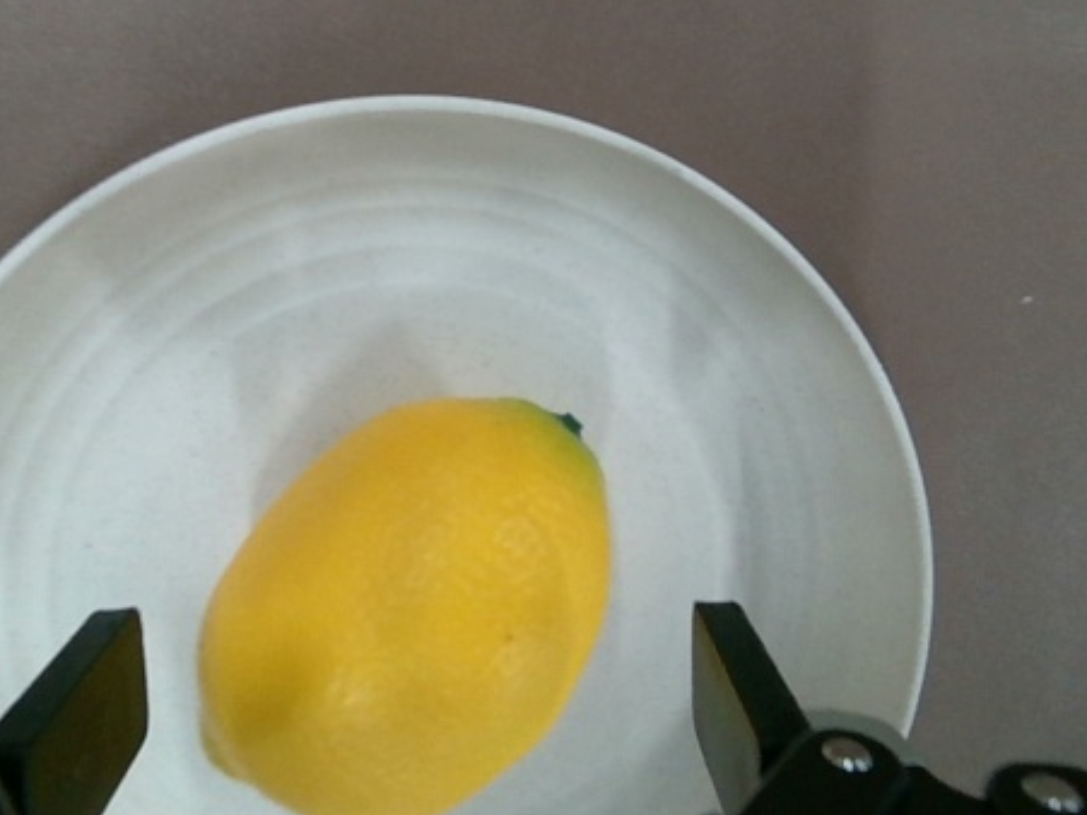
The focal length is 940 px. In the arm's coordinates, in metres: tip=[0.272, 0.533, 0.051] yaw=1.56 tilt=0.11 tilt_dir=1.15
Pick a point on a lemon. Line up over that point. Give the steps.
Lemon: at (403, 625)
Where the gripper would land: (419, 620)
Offset right in the image ≈ -0.003 m
Offset up in the image ≈ 0.007 m
Image right, in the arm's axes = (cos(yaw), sin(yaw)) = (cos(1.56), sin(1.56)) = (0.011, 1.000)
Image up, in the arm's axes = (-sin(yaw), cos(yaw)) = (-1.000, 0.011)
Move = offset right · image right + offset up · image up = -0.003 · (0.011, 1.000) + 0.007 · (-1.000, 0.011) = (-0.007, -0.003) m
New position = tip + move = (0.272, 0.533) + (-0.007, -0.003) = (0.265, 0.530) m
Length of the move = √((-0.007)² + (-0.003)²) = 0.008 m
Lined up to begin with (within 0.02 m)? 0.008 < 0.02, so yes
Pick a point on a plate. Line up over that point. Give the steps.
Plate: at (312, 266)
Where the gripper would land: (419, 620)
Offset right in the image ≈ -0.019 m
Offset up in the image ≈ 0.059 m
Image right, in the arm's axes = (cos(yaw), sin(yaw)) = (cos(1.56), sin(1.56)) = (0.011, 1.000)
Image up, in the arm's axes = (-sin(yaw), cos(yaw)) = (-1.000, 0.011)
Move = offset right · image right + offset up · image up = -0.019 · (0.011, 1.000) + 0.059 · (-1.000, 0.011) = (-0.059, -0.018) m
New position = tip + move = (0.272, 0.533) + (-0.059, -0.018) = (0.213, 0.515) m
Length of the move = √((-0.059)² + (-0.018)²) = 0.062 m
Lined up to begin with (within 0.02 m)? 0.062 ≥ 0.02, so no
